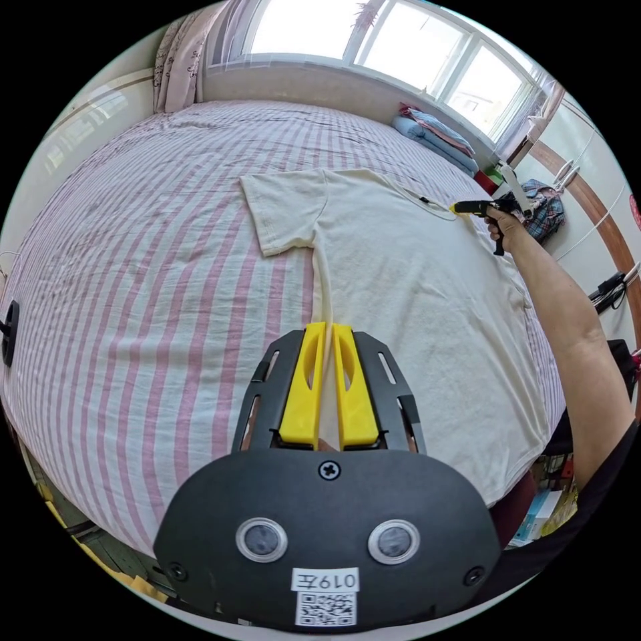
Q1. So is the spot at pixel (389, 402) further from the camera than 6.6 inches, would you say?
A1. No.

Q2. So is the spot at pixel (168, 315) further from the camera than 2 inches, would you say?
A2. Yes.

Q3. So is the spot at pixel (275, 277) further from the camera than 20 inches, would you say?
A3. No.

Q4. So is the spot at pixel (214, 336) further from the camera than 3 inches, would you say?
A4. Yes.

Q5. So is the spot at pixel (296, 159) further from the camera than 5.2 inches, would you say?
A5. Yes.

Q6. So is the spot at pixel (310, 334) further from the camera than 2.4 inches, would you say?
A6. Yes.

